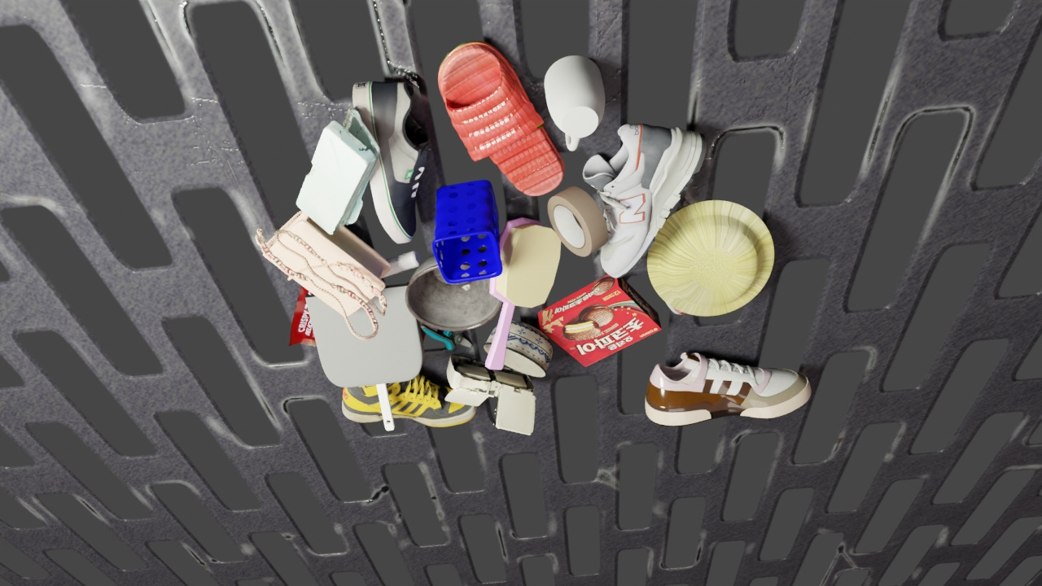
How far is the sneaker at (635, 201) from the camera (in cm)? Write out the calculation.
Edge pixels: (695, 132), (605, 273)
True span parallel to the image plane ≈ 22.7 cm
Span in pixels = √((695 - 605)² + (273 - 132)²) = 167 px
Focal length ≈ 750 px
Distance from the camera = focal length × true span / span in pixels = 750 × 22.7 / 167 = 101.9 cm
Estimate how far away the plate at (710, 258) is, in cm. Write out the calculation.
Edge pixels: (647, 258), (774, 258)
True span parallel to the image plane ≈ 18.8 cm
Span in pixels = 774 - 647 = 127 px
Distance from the camera = focal length × true span / span in pixels = 750 × 18.8 / 127 = 111.0 cm
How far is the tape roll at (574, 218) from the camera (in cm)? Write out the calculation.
Edge pixels: (559, 192), (597, 250)
True span parallel to the image plane ≈ 9.5 cm
Span in pixels = √((597 - 559)² + (250 - 192)²) = 69 px
Distance from the camera = focal length × true span / span in pixels = 750 × 9.5 / 69 = 103.3 cm
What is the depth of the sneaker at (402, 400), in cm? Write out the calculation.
Edge pixels: (341, 400), (476, 408)
True span parallel to the image plane ≈ 23.4 cm
Span in pixels = √((476 - 341)² + (408 - 400)²) = 135 px
Distance from the camera = focal length × true span / span in pixels = 750 × 23.4 / 135 = 130.0 cm
